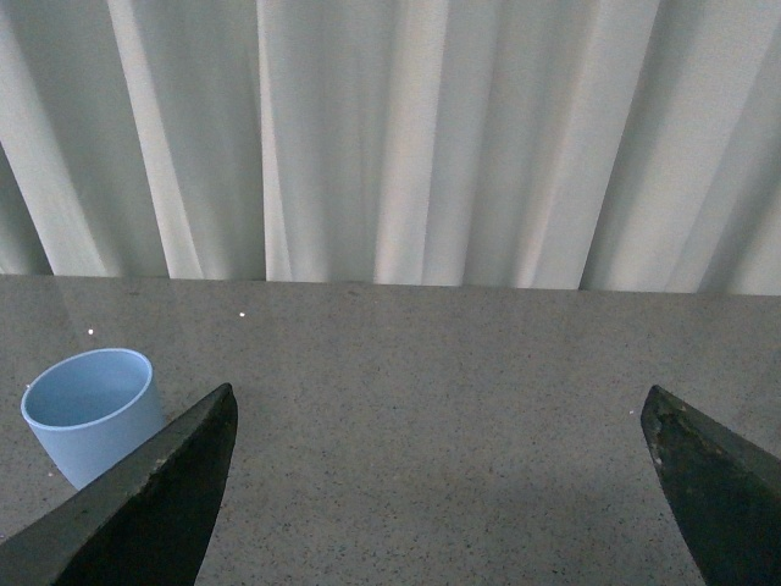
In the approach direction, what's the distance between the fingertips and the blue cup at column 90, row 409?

around 20.5 centimeters

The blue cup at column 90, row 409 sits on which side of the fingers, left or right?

left

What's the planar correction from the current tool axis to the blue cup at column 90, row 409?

left 24.0 centimeters; down 19.1 centimeters

